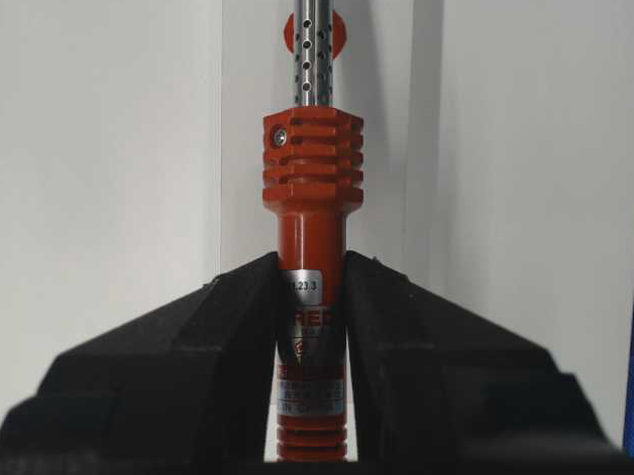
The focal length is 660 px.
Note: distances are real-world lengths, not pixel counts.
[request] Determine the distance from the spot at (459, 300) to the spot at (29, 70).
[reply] 6.1in
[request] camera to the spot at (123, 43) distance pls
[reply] 7.9in
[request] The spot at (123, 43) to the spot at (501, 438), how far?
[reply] 6.8in
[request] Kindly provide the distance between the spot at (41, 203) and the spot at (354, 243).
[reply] 3.8in
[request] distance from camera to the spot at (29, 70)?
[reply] 7.8in
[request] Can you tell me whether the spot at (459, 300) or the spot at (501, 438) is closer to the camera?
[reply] the spot at (501, 438)
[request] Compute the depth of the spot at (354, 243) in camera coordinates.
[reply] 7.8in
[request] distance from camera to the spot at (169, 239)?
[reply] 8.2in
